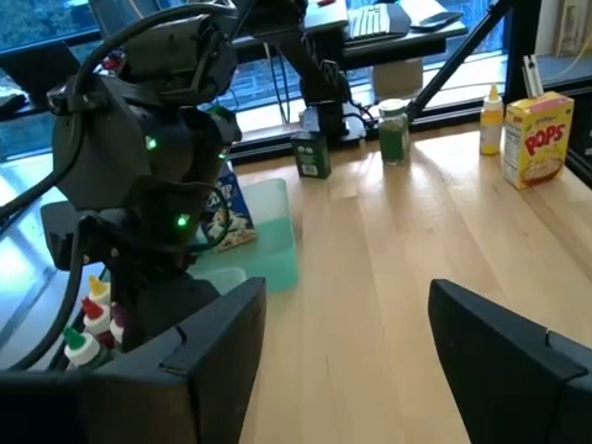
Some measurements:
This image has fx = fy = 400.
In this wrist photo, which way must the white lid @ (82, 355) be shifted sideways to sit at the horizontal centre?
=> right
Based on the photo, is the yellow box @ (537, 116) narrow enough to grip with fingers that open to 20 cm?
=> yes
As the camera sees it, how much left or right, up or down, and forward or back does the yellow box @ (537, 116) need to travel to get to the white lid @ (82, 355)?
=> left 52.4 cm; down 27.1 cm; back 15.6 cm
